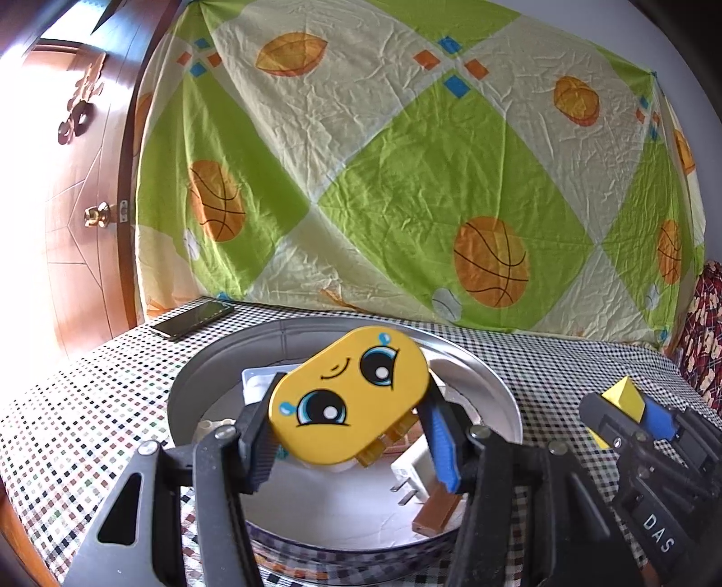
Which sits further from the lens, the white plug at (415,473) or the patterned sheet at (406,158)?
The patterned sheet
Pick the farther one: the brown bar at (435,515) or the round metal tin at (488,375).
The round metal tin
How far does the camera sit from the phone at (194,318)?
42.1 cm
Find the depth of the point at (407,117).
36.2 cm
Guess how far the yellow oval toy at (349,398) is from the lens.
9.0 cm
How far back from the lens is the point at (539,505)?
4.8 cm
Of the two, the point at (559,210) and the point at (192,236), which one is farther back?
The point at (192,236)
